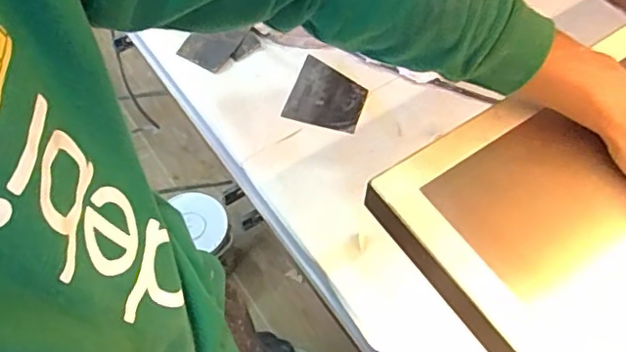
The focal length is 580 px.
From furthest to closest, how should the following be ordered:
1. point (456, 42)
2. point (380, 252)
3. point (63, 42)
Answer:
1. point (380, 252)
2. point (456, 42)
3. point (63, 42)

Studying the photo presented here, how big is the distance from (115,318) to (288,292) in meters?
1.151

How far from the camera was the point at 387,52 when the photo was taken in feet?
1.383

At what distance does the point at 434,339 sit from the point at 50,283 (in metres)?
0.424

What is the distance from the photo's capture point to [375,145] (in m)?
0.732

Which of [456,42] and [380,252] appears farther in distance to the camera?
[380,252]

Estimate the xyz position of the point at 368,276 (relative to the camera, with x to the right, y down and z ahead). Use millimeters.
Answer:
(61, 111, 646)

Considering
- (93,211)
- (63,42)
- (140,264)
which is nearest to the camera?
(63,42)

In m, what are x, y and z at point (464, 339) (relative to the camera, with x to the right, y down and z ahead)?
(0.154, 0.167, 0.592)

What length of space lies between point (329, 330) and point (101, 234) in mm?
1149

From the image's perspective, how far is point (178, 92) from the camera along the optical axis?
791mm

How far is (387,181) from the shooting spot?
1.420 ft

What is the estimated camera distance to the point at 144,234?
36.7cm

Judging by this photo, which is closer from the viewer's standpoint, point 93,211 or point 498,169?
point 93,211

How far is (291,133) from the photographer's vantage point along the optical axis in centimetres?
74.5

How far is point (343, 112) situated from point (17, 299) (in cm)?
54.4

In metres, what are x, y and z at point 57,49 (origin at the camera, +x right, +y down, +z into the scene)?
(-0.116, -0.058, 0.264)

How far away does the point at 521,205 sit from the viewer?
0.417 metres

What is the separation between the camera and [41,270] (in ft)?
0.900

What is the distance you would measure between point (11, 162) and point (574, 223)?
1.166ft

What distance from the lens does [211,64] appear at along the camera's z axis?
2.620 ft

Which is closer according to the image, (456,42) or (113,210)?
(113,210)

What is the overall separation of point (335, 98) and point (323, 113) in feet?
0.097
